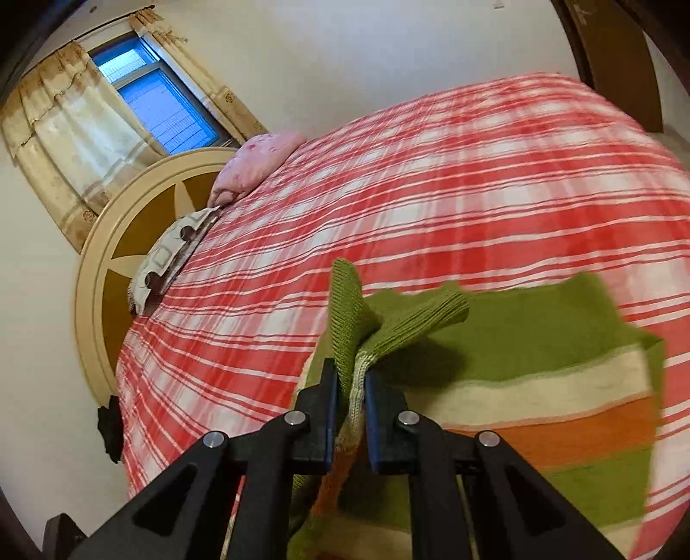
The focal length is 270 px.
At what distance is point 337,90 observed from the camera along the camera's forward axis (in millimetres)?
1573

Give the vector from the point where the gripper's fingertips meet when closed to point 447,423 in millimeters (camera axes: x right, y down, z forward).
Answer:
(71, 55, 37)

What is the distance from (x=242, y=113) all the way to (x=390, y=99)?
1103mm

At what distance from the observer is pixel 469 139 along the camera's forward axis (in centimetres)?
43.0

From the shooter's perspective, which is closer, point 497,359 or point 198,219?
point 497,359

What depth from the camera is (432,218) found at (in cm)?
33.7

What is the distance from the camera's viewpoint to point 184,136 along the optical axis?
1402 millimetres

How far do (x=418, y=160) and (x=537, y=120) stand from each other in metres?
0.30

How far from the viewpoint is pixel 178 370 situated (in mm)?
477

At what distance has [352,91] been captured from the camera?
1.56m

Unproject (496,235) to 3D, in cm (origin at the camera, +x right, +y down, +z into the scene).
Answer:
(17.0, -7.0, 26.4)

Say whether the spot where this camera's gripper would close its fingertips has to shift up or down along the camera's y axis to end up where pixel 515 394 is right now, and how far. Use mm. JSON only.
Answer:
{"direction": "down", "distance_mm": 31}

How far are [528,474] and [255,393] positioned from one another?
12.98 inches

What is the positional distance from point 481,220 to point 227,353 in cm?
43.8

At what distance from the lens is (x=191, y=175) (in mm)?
1306

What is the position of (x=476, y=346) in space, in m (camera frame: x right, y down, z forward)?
(0.102, 0.039, 0.189)

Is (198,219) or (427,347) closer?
(427,347)

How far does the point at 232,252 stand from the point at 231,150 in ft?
4.19

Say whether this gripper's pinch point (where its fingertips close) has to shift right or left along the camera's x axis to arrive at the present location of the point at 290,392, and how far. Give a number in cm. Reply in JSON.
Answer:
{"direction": "left", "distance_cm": 6.6}

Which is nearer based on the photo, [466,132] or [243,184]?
[466,132]

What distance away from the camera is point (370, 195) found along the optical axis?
1.530 feet

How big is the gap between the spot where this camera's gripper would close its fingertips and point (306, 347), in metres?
0.20

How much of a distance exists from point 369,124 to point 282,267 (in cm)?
78.4

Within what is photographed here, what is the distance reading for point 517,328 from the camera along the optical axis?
17.7 cm

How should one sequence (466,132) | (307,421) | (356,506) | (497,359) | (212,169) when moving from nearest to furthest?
(307,421), (356,506), (497,359), (466,132), (212,169)

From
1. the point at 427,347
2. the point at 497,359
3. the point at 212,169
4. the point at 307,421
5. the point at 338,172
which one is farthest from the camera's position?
the point at 212,169

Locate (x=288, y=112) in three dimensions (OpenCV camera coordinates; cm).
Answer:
(-49.5, -154.2, 178.9)
